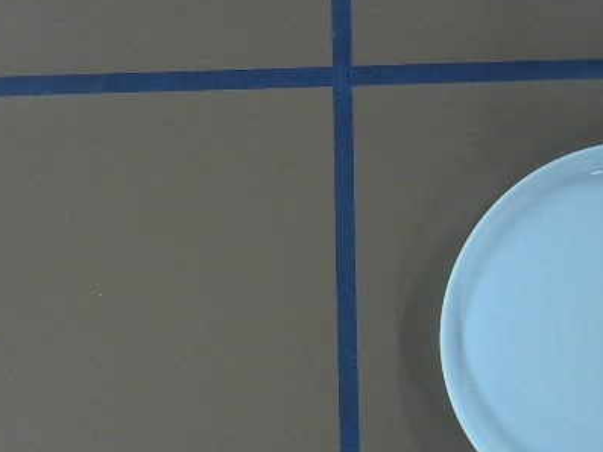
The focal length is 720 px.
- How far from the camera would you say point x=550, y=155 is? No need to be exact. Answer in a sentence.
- The camera is separated from point x=550, y=155 by 0.38 metres.
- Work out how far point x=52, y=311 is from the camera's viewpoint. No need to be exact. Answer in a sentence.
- The range from the camera to point x=52, y=311 is 0.36 metres.
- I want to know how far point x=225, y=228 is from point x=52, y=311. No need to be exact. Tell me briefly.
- Straight-line distance, point x=225, y=228 to point x=52, y=311: 0.10 metres.
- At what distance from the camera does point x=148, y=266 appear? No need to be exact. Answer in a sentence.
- In camera coordinates, point x=148, y=266 has a depth of 0.37 metres.
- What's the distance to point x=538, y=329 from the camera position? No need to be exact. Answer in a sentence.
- The z-distance from the camera to point x=538, y=329 is 0.37 metres.
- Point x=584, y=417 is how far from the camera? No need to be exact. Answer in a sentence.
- The depth at point x=584, y=417 is 0.37 metres.
